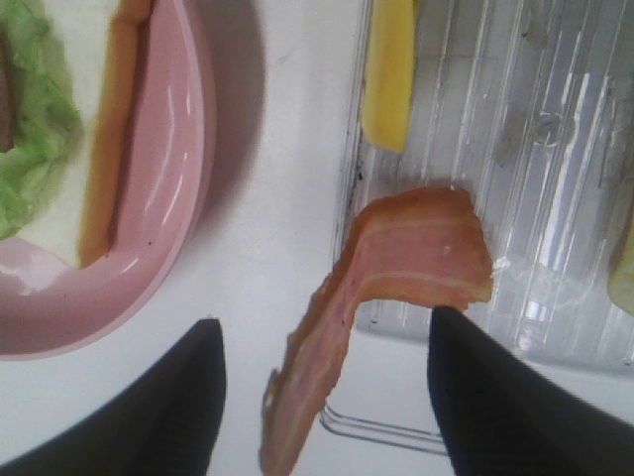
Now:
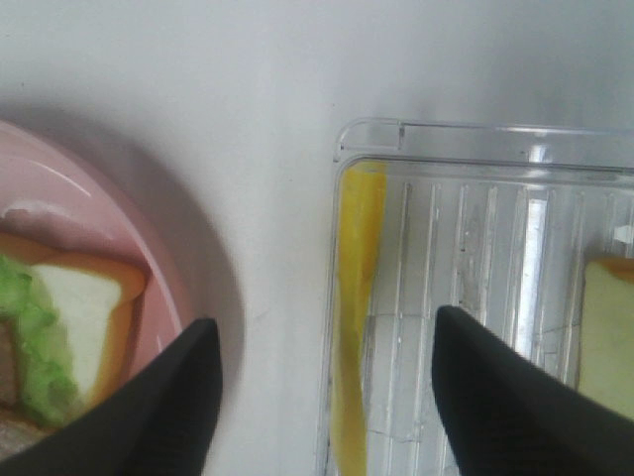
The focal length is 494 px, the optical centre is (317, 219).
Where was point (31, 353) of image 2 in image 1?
[24, 67]
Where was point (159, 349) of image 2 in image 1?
[170, 88]
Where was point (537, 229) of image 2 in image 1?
out of view
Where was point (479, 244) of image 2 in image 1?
out of view
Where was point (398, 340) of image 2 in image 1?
[443, 88]
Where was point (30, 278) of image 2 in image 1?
out of view
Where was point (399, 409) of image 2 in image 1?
[435, 169]
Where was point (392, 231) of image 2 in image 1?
out of view
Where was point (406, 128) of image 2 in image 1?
out of view
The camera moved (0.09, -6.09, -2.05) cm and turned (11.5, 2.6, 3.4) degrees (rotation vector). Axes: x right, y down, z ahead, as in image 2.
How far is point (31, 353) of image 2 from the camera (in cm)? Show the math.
Same point in image 1: (24, 67)
Lens distortion: small
Without the rotation = (24, 67) rotated by (-11.5, -2.6, -3.4) degrees = (-1, 186)
Disparity in y = 186 - 353 = -167 px
Pixels from centre = 186 - 219 = -33 px
Depth = (focal length * move down - pixels from centre * move ahead) / disparity = (494 * (-6.09) - (-33) * (-2.05)) / (-167) = (-3008.46 - 67.65) / (-167) = -3076.11 / (-167) = 18.4 cm
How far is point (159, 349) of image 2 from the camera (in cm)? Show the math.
Same point in image 1: (170, 88)
Lens distortion: small
Without the rotation = (170, 88) rotated by (-11.5, -2.6, -3.4) degrees = (146, 198)
Disparity in y = 198 - 349 = -151 px
Pixels from centre = 198 - 219 = -21 px
Depth = (focal length * move down - pixels from centre * move ahead) / disparity = (494 * (-6.09) - (-21) * (-2.05)) / (-151) = (-3008.46 - 43.05) / (-151) = -3051.51 / (-151) = 20.2 cm
